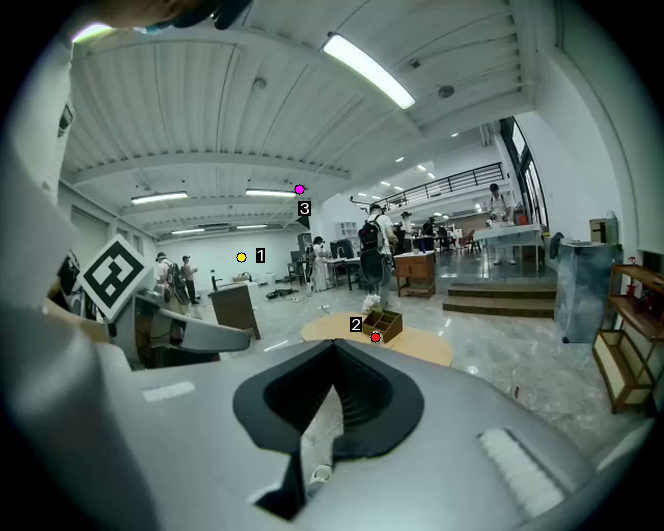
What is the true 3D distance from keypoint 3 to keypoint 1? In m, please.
3.09 metres.

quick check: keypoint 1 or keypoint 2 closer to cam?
Keypoint 2.

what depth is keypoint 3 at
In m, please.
3.89 metres.

